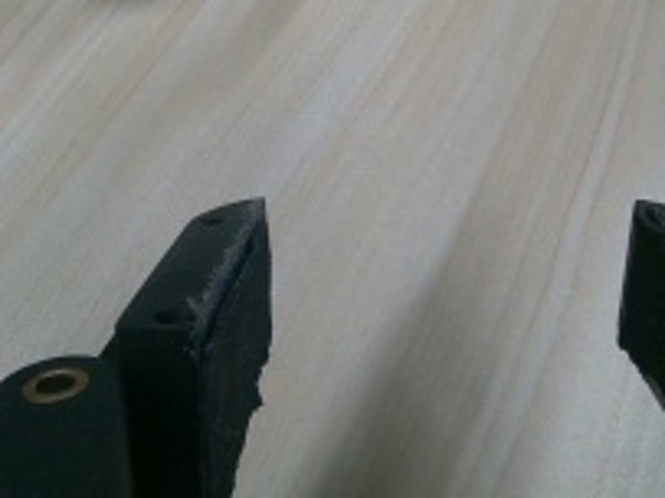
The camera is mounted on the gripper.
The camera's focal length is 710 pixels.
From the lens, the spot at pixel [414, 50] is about 0.178 m away.
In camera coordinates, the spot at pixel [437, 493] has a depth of 0.139 m.
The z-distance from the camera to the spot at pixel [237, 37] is 0.178 m.
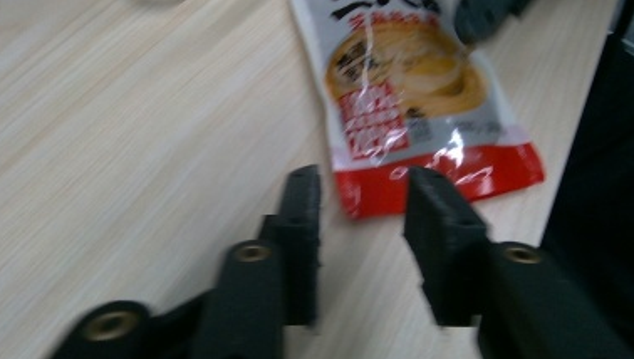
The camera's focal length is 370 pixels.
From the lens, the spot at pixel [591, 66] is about 0.193 m away.
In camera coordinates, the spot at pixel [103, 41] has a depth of 0.165 m.
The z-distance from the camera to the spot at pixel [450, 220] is 0.074 m.
